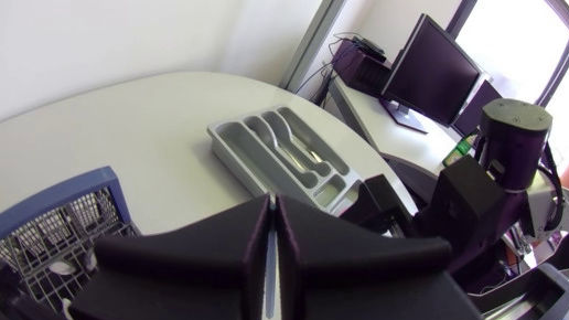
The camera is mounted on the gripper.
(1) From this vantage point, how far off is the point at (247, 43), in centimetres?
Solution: It's roughly 90.0 centimetres from the lens.
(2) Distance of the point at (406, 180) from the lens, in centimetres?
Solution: 184.7 centimetres.
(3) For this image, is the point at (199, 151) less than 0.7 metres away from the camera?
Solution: Yes
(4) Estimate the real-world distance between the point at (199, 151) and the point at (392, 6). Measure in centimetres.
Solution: Around 196.6 centimetres, point to point.
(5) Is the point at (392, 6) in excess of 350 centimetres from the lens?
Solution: No
